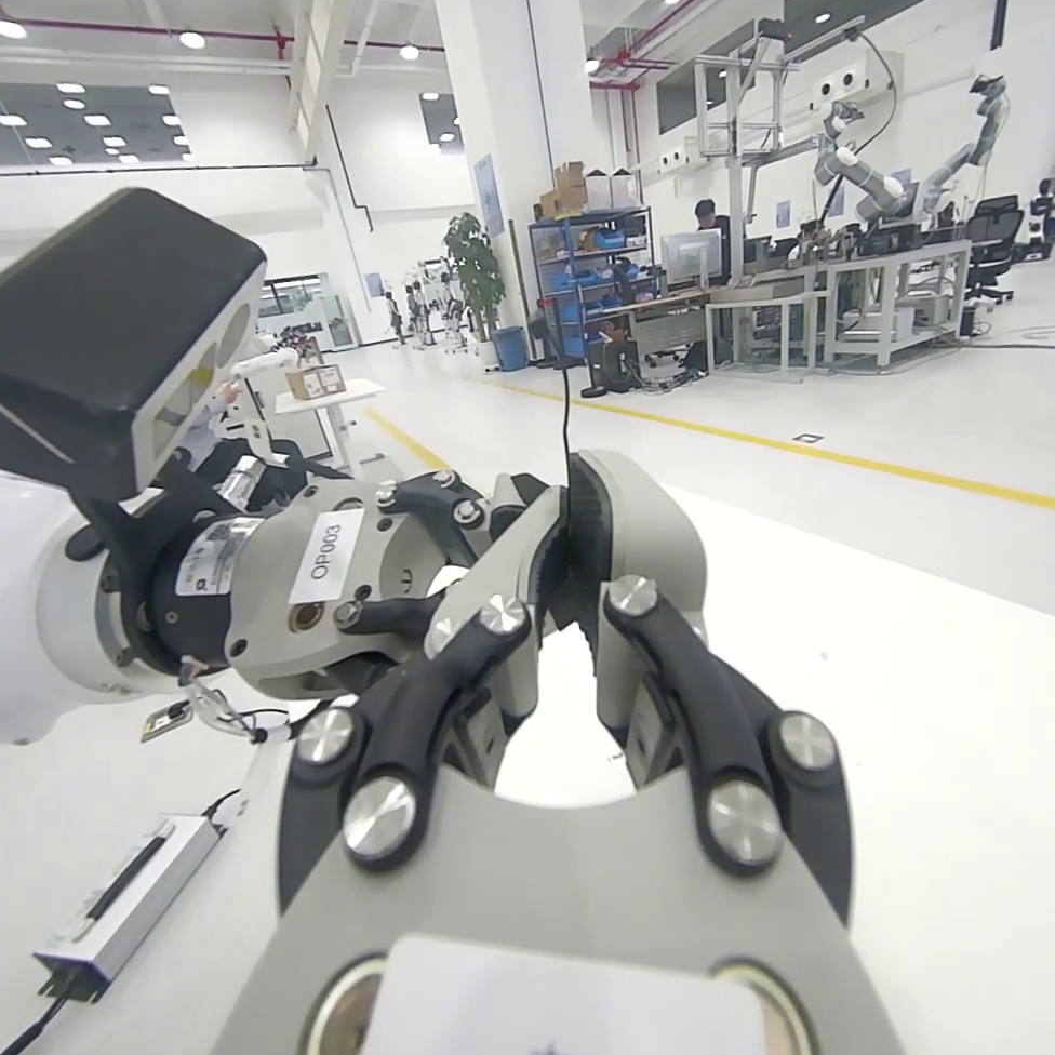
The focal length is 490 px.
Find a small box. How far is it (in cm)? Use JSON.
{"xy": [318, 383], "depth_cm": 277.4}
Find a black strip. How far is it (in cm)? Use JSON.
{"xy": [996, 38], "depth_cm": 469.1}
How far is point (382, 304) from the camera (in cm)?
670.5
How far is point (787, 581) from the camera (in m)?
0.528
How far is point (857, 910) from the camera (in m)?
0.261
